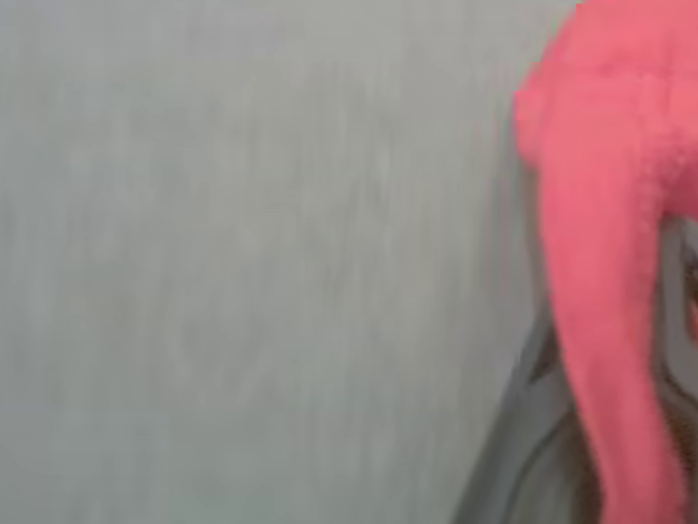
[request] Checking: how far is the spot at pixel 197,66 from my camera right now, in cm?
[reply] 22.2 cm
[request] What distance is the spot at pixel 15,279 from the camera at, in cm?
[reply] 17.7 cm
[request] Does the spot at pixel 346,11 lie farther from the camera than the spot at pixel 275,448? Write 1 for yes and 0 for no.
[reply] 1
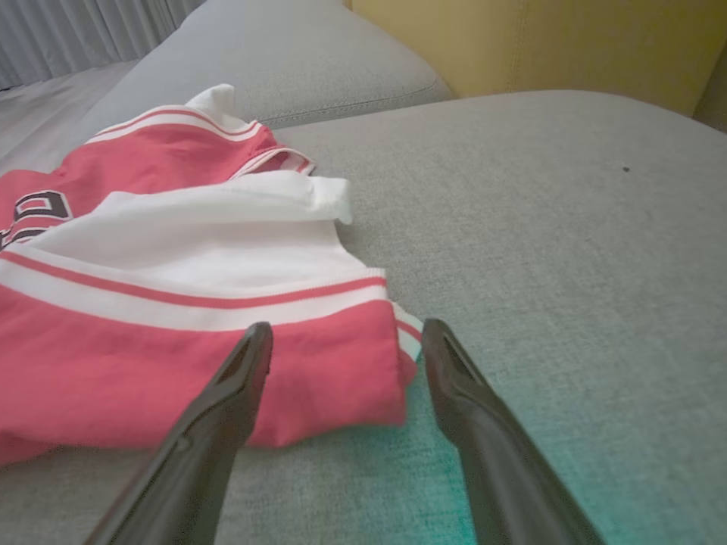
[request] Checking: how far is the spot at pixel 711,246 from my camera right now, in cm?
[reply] 15.9 cm
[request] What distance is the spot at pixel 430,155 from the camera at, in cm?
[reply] 23.5 cm
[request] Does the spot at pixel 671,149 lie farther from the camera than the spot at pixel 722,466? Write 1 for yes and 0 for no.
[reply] 1
